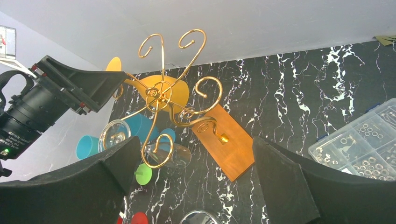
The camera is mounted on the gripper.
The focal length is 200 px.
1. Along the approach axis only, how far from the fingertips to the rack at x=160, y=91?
Approximately 17 centimeters.
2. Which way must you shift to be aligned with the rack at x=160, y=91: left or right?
From what I can see, left.
